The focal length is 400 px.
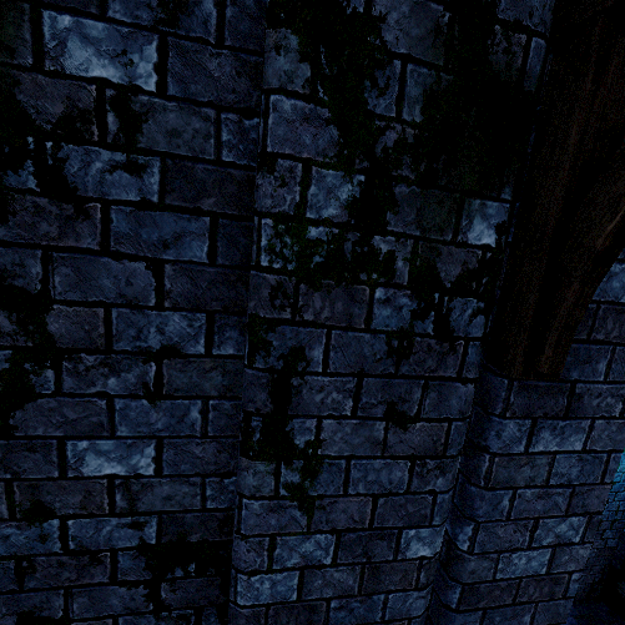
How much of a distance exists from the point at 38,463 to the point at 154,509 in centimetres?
51

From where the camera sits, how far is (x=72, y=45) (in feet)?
4.82

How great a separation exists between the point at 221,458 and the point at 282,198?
1.20 metres

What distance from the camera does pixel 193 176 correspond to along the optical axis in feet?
5.25

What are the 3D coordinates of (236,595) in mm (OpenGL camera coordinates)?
(-331, -1250, -1703)

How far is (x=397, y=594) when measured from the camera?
1827 mm

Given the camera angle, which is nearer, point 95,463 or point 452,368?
point 452,368

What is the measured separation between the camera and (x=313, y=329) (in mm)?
1491

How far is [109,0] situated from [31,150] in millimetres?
559

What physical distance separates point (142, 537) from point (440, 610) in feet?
5.15

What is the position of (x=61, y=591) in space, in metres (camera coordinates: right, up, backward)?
(-1.16, -1.30, -1.87)

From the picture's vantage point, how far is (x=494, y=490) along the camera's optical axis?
1.79m

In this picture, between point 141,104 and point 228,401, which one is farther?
point 228,401

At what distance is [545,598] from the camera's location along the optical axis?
2.01 meters

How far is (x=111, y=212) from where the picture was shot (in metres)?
1.58

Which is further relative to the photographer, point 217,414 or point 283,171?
point 217,414

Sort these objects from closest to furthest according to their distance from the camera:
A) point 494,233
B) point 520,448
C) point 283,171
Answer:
1. point 283,171
2. point 494,233
3. point 520,448

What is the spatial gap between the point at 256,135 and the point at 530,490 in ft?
6.64

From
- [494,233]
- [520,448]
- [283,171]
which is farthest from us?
[520,448]

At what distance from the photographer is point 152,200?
1.59 metres

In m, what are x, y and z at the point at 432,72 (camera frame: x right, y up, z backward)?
(0.41, 0.80, -1.37)

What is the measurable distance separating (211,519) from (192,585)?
394 mm

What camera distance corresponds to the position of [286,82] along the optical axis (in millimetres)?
1314
